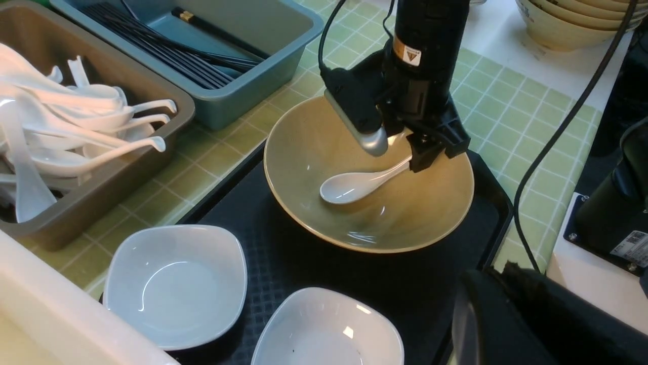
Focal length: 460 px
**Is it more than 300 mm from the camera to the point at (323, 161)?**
yep

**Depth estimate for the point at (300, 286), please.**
around 468 mm

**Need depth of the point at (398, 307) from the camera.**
around 466 mm

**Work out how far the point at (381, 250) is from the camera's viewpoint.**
around 425 mm

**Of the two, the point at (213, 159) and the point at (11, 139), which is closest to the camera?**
the point at (11, 139)

